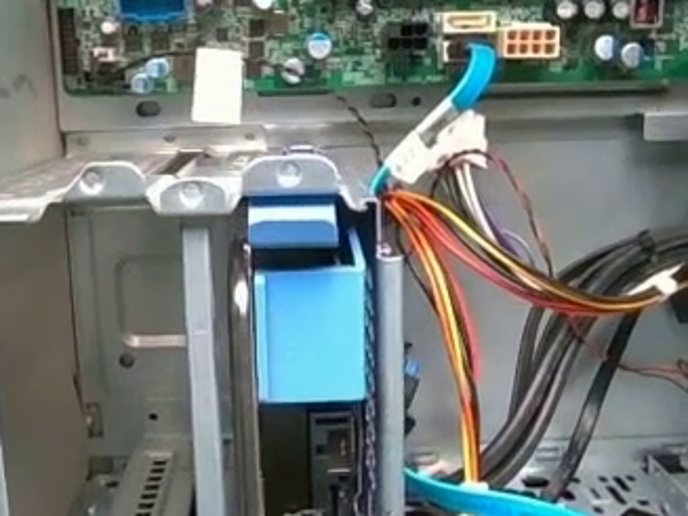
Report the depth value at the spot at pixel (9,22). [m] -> 0.239 m.
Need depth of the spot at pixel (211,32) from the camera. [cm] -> 28.1 cm.
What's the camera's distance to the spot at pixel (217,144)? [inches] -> 11.8 in.
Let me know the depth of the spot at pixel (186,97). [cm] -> 29.4 cm.
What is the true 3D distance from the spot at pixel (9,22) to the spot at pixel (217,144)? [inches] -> 3.4 in.
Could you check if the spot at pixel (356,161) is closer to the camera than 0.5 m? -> Yep.
